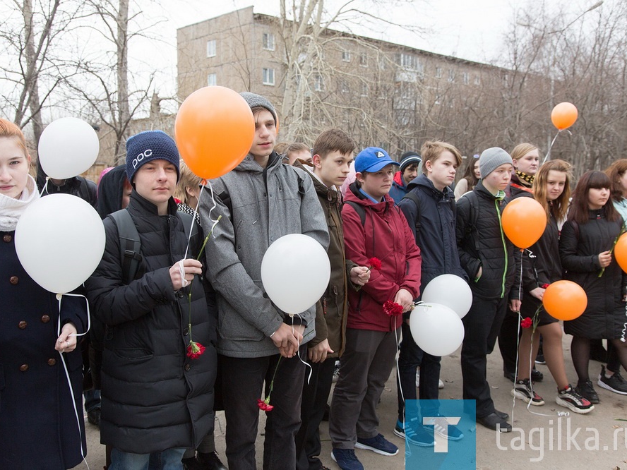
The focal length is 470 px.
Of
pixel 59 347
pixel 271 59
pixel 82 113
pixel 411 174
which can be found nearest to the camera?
pixel 59 347

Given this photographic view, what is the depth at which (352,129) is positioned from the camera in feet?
50.3

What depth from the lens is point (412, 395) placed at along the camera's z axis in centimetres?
376

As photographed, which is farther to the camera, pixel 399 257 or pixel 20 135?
pixel 399 257

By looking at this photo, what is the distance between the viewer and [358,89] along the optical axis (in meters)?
15.5

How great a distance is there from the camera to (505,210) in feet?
12.4

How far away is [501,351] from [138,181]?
13.5ft

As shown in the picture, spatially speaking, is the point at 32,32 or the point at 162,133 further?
the point at 32,32

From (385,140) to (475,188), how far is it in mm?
10952

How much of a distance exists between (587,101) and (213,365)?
51.4 feet

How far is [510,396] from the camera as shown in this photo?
178 inches

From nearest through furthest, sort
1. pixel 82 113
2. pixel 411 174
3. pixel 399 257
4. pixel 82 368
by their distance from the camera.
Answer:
1. pixel 82 368
2. pixel 399 257
3. pixel 411 174
4. pixel 82 113

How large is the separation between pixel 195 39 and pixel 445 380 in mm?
13034

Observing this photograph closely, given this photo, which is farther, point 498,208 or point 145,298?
point 498,208

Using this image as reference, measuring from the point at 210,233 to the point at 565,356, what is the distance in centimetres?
498

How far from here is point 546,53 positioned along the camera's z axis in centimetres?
1534

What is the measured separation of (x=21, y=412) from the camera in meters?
1.92

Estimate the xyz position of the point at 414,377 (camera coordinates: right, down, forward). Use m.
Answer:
(0.82, 1.15, 3.78)

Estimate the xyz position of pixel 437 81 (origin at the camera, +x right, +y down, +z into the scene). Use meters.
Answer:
(4.49, -5.57, 17.04)

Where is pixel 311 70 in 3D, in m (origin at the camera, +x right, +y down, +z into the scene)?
(-0.08, -5.22, 14.75)

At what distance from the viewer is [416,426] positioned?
3738 mm

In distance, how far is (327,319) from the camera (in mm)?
2985

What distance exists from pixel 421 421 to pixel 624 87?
14182 millimetres
